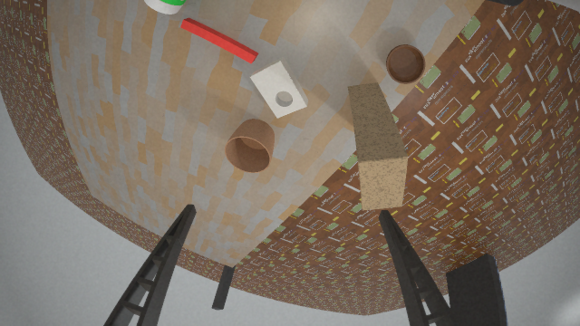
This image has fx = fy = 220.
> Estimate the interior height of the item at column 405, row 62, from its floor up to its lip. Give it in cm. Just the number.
1.4
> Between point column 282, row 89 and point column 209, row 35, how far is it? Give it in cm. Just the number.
13.0
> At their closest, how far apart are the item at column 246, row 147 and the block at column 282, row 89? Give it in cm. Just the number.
3.0
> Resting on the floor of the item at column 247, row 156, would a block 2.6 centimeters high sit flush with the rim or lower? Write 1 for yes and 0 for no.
1
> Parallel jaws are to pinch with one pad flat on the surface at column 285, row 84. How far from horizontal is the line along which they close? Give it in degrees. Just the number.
90
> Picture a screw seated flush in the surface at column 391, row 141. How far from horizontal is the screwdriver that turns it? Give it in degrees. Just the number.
0
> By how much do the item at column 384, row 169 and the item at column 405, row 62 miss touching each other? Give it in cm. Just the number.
2.1
